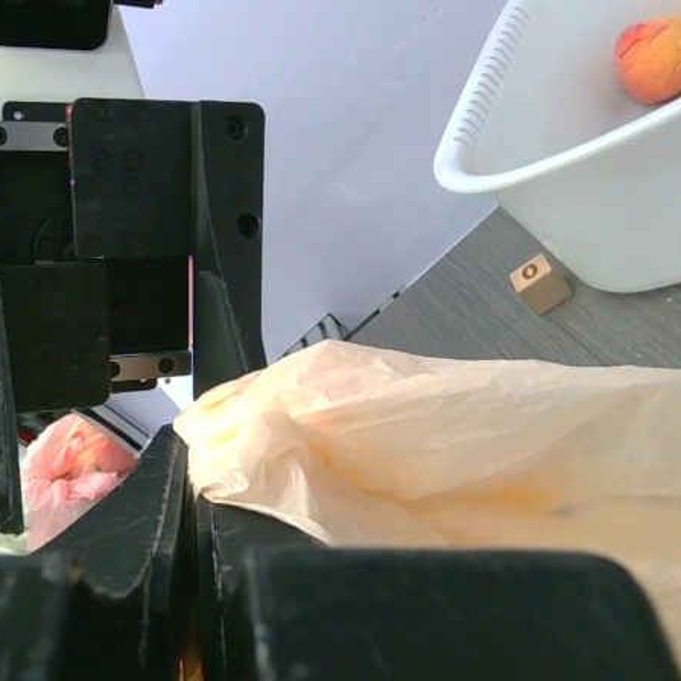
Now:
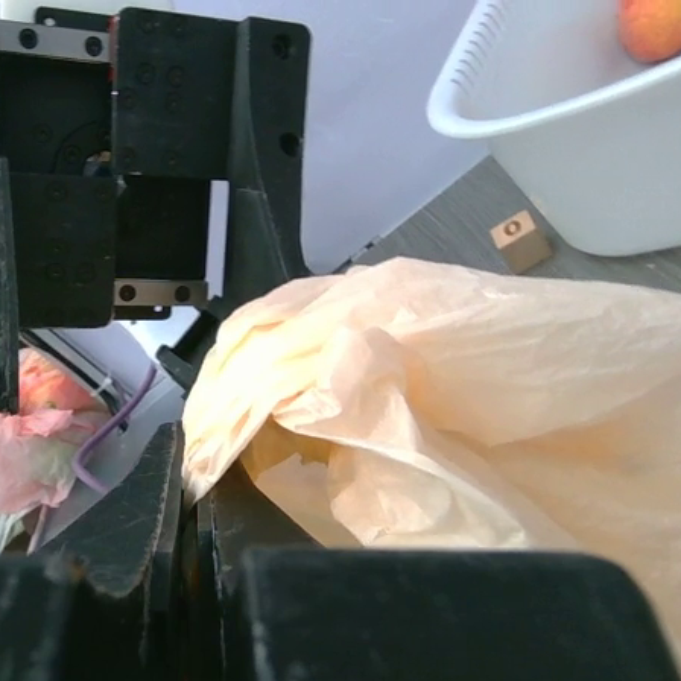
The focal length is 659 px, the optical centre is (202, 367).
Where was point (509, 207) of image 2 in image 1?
[527, 251]
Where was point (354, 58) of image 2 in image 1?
[366, 121]
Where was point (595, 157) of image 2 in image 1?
[596, 201]
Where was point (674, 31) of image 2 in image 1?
[672, 73]
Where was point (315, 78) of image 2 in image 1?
[330, 142]
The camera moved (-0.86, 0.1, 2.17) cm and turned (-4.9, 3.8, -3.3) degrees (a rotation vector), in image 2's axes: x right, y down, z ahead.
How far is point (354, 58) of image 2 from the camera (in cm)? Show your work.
In image 1: (366, 121)
Lens distortion: small
With the camera's turn undone = (366, 121) rotated by (4.9, -3.8, 3.3) degrees = (341, 68)
Parallax in x = 341 - 354 = -13 px
Pixels from centre = 341 - 202 = 139 px
Depth = (focal length * move right - pixels from centre * move ahead) / parallax = (659 * (-0.86) - 139 * 2.17) / (-13) = (-566.74 - 301.63) / (-13) = -868.37 / (-13) = 66.8 cm
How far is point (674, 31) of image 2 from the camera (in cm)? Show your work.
In image 1: (672, 73)
Lens distortion: too large to triangulate
Estimated depth ~ 50.9 cm
